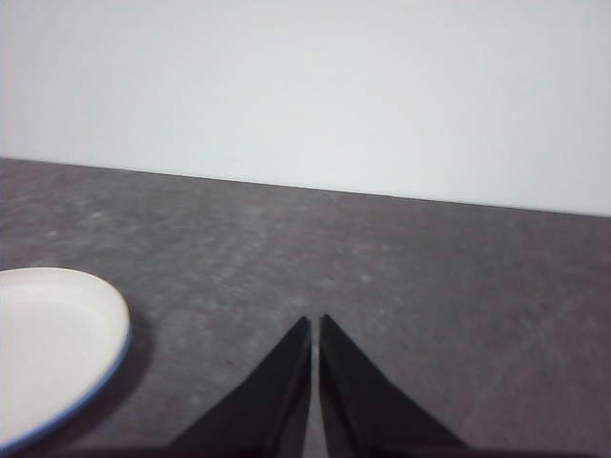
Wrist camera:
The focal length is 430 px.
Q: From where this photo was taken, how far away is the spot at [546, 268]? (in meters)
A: 0.526 m.
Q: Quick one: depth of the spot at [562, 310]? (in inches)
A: 17.7 in.
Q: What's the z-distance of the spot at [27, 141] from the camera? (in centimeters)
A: 85.7 cm.
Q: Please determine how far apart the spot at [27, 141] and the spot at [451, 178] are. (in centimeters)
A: 80.0 cm.
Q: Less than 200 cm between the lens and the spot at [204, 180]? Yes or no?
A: Yes.
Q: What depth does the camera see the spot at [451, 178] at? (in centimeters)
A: 70.4 cm.
